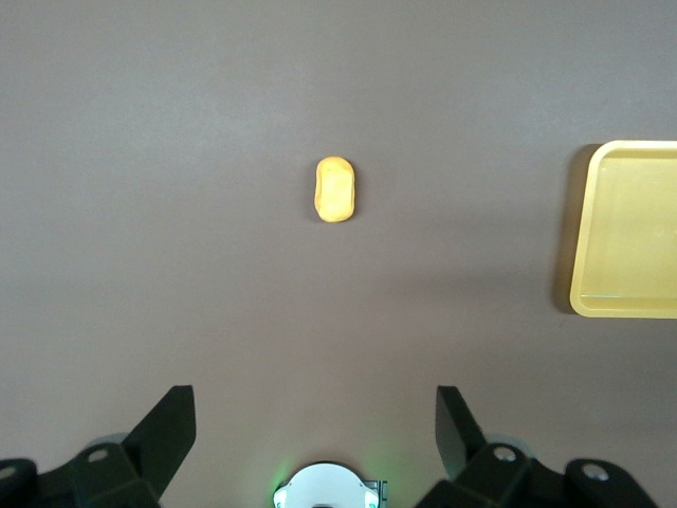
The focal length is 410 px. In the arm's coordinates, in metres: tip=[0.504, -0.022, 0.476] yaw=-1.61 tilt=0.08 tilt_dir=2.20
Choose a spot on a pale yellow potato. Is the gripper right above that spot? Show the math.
Pale yellow potato: pixel (334, 187)
Going straight down, the gripper lands at: (354, 257)
Error right in the image: about -0.022 m
Error up in the image: about 0.103 m
Image right, in the arm's axes = (cos(yaw), sin(yaw)) = (cos(-1.61), sin(-1.61)) = (-0.039, -0.999)
Image up, in the arm's axes = (-sin(yaw), cos(yaw)) = (0.999, -0.039)
Move = error right * image right + error up * image up = -0.022 * (-0.039, -0.999) + 0.103 * (0.999, -0.039) = (0.104, 0.018) m
New position = tip + move = (0.504, -0.022) + (0.104, 0.018) = (0.608, -0.004) m
Length of the move = sqrt(0.104^2 + 0.018^2) = 0.106 m
Lined up (within 0.02 m)? 0.106 >= 0.02, so no
